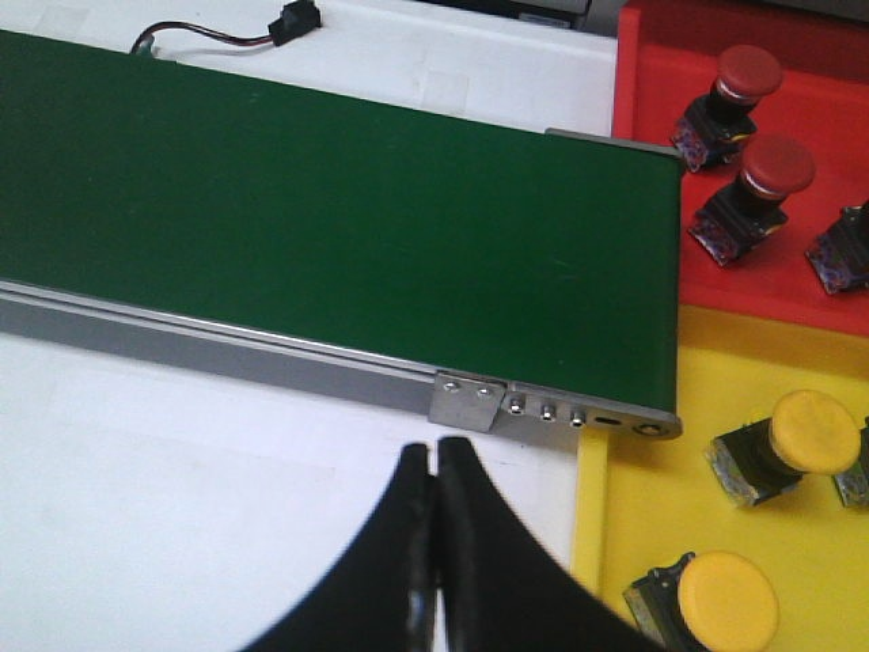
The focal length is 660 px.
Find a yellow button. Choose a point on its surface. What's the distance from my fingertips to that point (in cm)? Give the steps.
Where the fingertips would meet: at (442, 492), depth: about 11.7 cm
Yellow button: at (812, 431), depth: about 29.1 cm
Forward = object depth - fingertip depth = 29.1 - 11.7 = 17.4 cm
Right of the fingertips: about 16.1 cm
Down from the fingertips: about 2.0 cm
Distance = sqrt(forward^2 + right^2 + down^2) = sqrt(17.4^2 + 16.1^2 + 2.0^2) = 23.8 cm
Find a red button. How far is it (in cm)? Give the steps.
Pixel: (750, 71)
Edge pixels: (718, 71), (781, 71)
Apparent span = 781 - 718 = 63 px
True span: about 3.6 cm
Depth = focal length * true span / apparent span = 660 * 3.6 / 63 = 37.7 cm
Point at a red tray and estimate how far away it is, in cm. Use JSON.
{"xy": [671, 40], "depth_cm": 49.2}
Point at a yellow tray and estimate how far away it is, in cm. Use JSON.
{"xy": [653, 503], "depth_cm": 34.6}
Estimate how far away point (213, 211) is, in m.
0.336
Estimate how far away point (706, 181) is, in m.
0.445
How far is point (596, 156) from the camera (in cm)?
36.4
